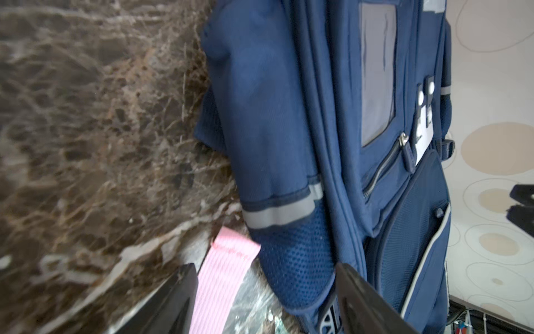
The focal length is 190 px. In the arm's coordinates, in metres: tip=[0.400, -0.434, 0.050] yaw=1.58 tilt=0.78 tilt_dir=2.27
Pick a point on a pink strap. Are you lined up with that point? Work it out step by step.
Pink strap: at (232, 253)
Spot straight below the gripper: (246, 257)
Error right in the picture ≈ -0.006 m
Error up in the picture ≈ 0.002 m
Picture right, in the arm's axes = (cos(yaw), sin(yaw)) = (cos(1.58), sin(1.58)) = (-0.009, 1.000)
Picture up, in the arm's axes = (-sin(yaw), cos(yaw)) = (-1.000, -0.009)
Move = error right × picture right + error up × picture up = -0.006 × (-0.009, 1.000) + 0.002 × (-1.000, -0.009) = (-0.002, -0.006) m
New position = tip + move = (0.400, -0.434) + (-0.002, -0.006) = (0.398, -0.440) m
Distance to move = √((-0.002)² + (-0.006)²) = 0.006 m
Lined up (within 0.02 m)? 0.006 < 0.02, so yes
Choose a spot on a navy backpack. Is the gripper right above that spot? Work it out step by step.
Navy backpack: at (325, 115)
Spot straight below the gripper: (246, 257)
Error right in the picture ≈ 0.027 m
Error up in the picture ≈ 0.075 m
Picture right, in the arm's axes = (cos(yaw), sin(yaw)) = (cos(1.58), sin(1.58)) = (-0.009, 1.000)
Picture up, in the arm's axes = (-sin(yaw), cos(yaw)) = (-1.000, -0.009)
Move = error right × picture right + error up × picture up = 0.027 × (-0.009, 1.000) + 0.075 × (-1.000, -0.009) = (-0.075, 0.026) m
New position = tip + move = (0.400, -0.434) + (-0.075, 0.026) = (0.325, -0.408) m
Distance to move = √((-0.075)² + 0.026²) = 0.079 m
Lined up (within 0.02 m)? 0.079 ≥ 0.02, so no
